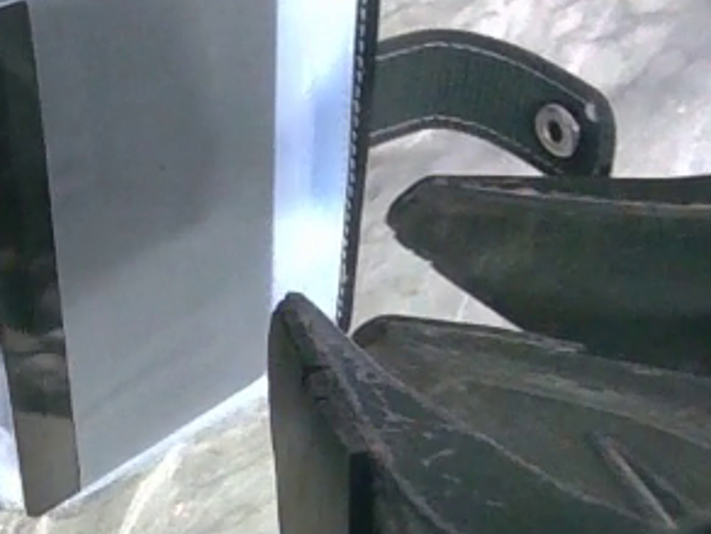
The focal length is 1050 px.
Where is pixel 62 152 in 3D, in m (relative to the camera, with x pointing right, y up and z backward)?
(-0.041, 0.016, -0.142)

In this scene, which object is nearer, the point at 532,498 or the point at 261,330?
the point at 532,498

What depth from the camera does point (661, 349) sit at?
186 millimetres

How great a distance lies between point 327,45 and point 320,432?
0.09 metres

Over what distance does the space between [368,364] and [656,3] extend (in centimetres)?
17.8

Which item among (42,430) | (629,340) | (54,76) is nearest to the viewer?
(54,76)

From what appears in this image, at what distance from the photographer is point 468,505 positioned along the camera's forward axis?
0.08 m

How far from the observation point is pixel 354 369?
11.3 cm

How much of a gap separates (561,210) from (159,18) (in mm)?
71

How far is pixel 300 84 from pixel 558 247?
0.161 feet

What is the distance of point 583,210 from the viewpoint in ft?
0.57

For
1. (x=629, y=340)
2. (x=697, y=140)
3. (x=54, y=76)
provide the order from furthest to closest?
(x=697, y=140), (x=629, y=340), (x=54, y=76)

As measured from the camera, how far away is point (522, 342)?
0.15 meters

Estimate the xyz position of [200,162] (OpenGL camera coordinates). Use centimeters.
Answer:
(-2.4, 1.6, -16.2)

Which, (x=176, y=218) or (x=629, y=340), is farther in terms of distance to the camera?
(x=629, y=340)

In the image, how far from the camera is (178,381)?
0.594 feet

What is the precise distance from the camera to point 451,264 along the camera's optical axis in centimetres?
18.6

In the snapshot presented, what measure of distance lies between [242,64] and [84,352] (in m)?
0.05

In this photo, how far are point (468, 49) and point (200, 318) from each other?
75mm

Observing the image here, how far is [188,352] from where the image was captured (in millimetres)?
180

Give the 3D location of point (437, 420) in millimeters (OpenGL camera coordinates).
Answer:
(7, -14, -100)

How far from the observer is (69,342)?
0.521ft

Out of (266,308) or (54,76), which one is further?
(266,308)
